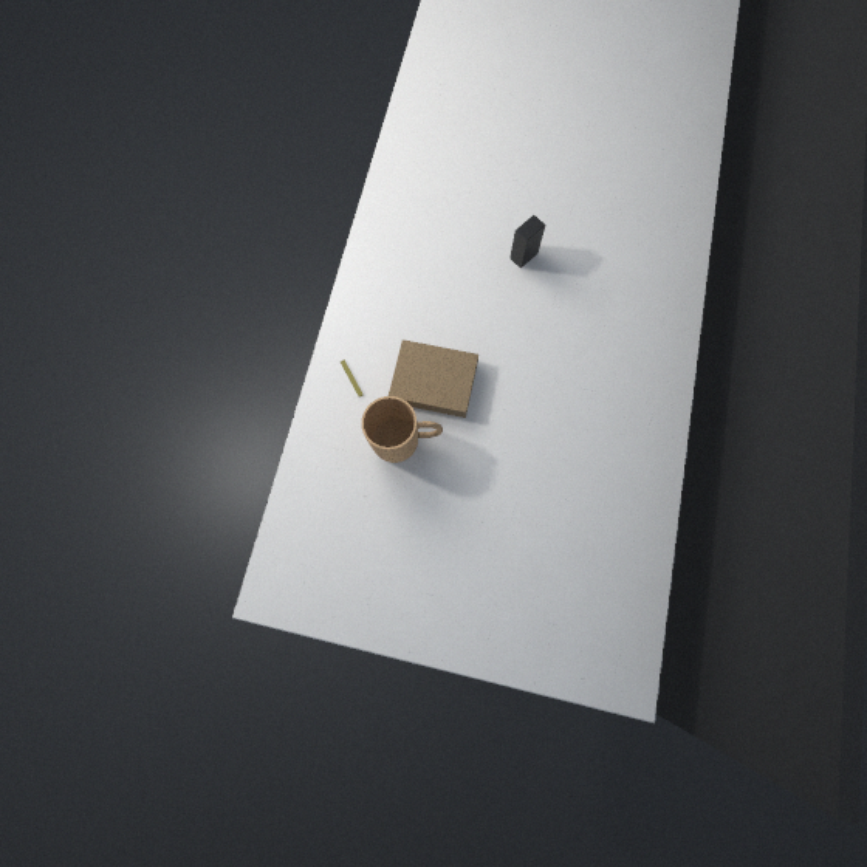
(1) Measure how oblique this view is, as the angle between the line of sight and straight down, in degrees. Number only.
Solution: 15
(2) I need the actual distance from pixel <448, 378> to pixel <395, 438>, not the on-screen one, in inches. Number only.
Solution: 5.2
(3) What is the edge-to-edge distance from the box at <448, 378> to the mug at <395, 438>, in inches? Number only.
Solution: 0.8
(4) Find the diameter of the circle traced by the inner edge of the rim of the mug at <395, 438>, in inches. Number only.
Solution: 3.0
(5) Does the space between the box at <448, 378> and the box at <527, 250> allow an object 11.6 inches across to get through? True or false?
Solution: false
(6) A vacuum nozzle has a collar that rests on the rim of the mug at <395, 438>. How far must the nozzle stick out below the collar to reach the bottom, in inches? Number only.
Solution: 3.9
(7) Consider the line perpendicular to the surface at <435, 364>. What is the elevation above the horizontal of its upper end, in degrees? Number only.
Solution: 90
